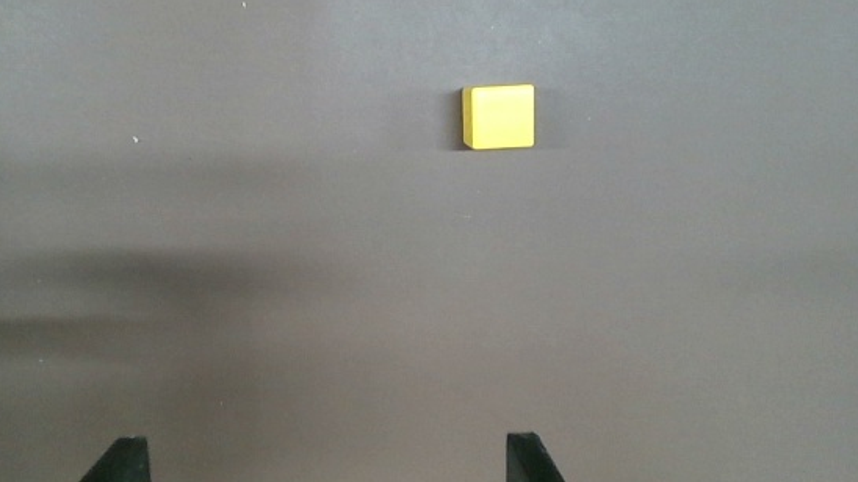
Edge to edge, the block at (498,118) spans 59 mm.
